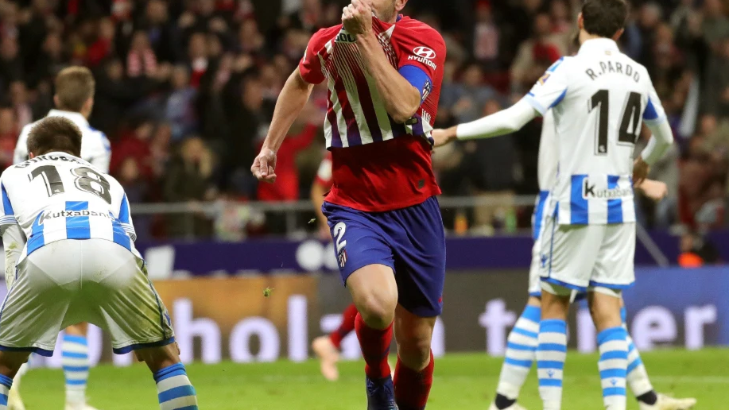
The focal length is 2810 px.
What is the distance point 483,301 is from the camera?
3021 cm

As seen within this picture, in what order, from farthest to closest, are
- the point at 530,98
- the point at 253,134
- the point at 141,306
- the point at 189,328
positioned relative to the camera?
the point at 253,134
the point at 189,328
the point at 530,98
the point at 141,306

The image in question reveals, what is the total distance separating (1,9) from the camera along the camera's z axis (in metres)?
37.4

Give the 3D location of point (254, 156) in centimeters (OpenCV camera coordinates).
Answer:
(-138, -62, 3551)

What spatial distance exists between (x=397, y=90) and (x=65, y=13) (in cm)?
2746

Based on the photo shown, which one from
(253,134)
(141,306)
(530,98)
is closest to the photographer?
(141,306)

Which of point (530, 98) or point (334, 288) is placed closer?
point (530, 98)

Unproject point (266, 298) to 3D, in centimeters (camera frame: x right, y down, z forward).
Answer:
(-102, 98, 2939)

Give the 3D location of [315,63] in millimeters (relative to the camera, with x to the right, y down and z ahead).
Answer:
(-215, -619, 12276)

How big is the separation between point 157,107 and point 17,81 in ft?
6.72

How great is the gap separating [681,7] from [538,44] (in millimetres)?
3945

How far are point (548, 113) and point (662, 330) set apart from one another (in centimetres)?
1330

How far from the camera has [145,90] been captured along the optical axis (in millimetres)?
36356

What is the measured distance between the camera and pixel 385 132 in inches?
475

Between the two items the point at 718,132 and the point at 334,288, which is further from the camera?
the point at 718,132

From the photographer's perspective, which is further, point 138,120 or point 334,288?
point 138,120

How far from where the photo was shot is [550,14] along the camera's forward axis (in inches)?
1570

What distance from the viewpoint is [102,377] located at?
88.7 feet

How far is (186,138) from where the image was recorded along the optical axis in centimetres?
3460

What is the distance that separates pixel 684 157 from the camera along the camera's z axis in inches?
1483

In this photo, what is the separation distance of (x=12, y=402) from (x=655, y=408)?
425cm

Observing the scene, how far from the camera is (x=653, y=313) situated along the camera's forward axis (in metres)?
30.6

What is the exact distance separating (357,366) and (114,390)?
15.5 ft
